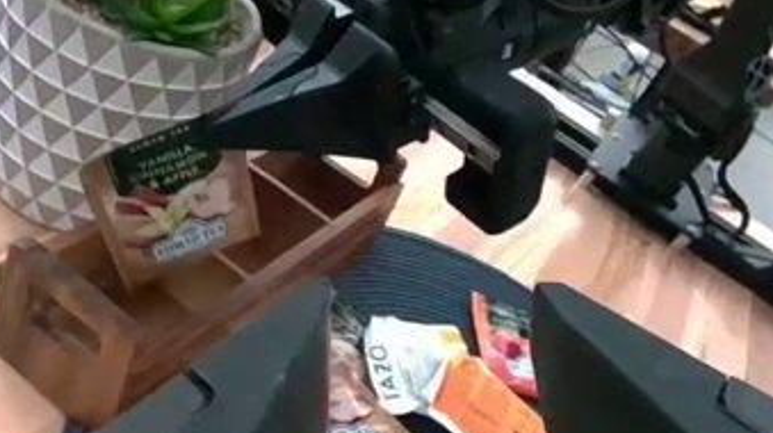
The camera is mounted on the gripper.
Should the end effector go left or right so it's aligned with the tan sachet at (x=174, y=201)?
left
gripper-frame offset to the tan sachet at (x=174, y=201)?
100mm to the left; 58mm down; 203mm forward
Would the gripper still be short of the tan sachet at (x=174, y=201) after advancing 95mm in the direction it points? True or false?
true
